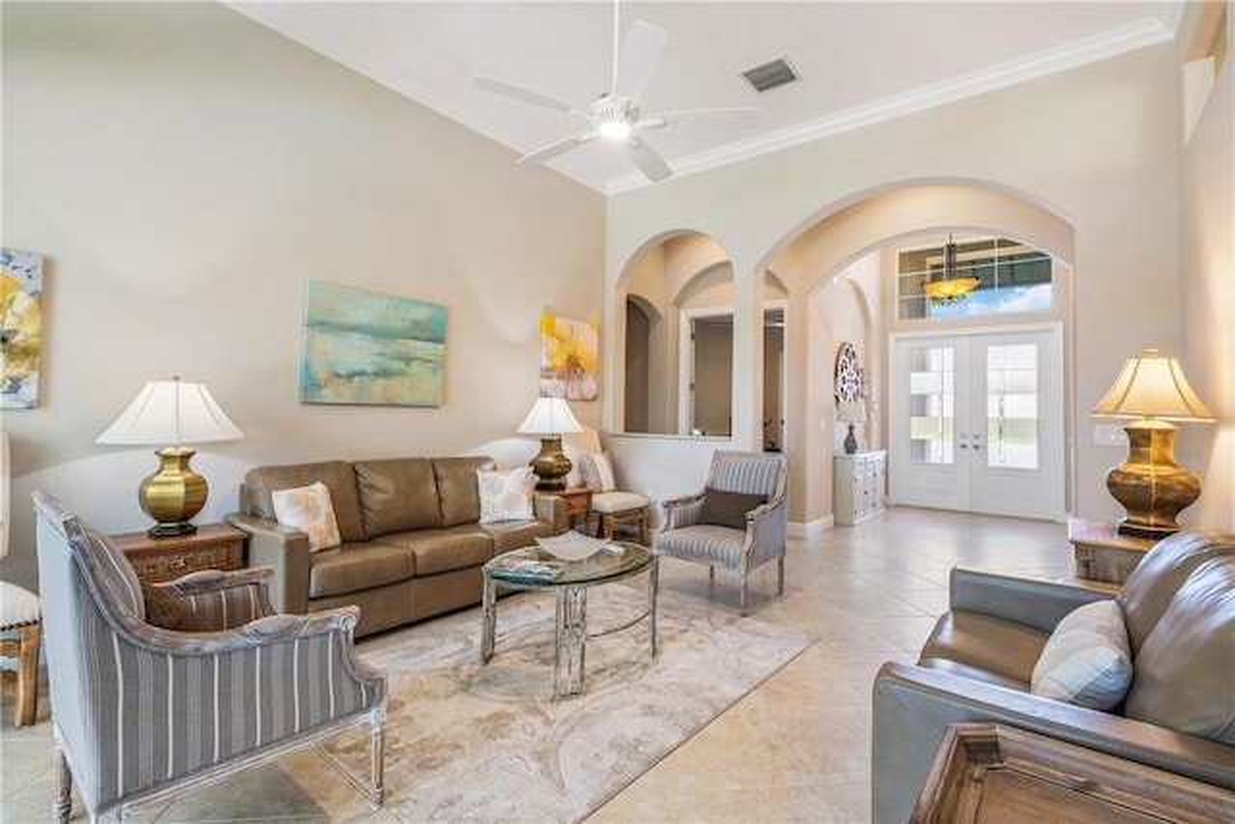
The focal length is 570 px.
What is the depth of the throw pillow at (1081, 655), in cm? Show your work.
Opposite edges: (1102, 599), (1102, 711)
Actual size ≈ 26.7 cm
Size in pixels = 711 - 599 = 112 px
Distance = focal length · actual size / size in pixels = 570 · 26.7 / 112 = 135.9 cm
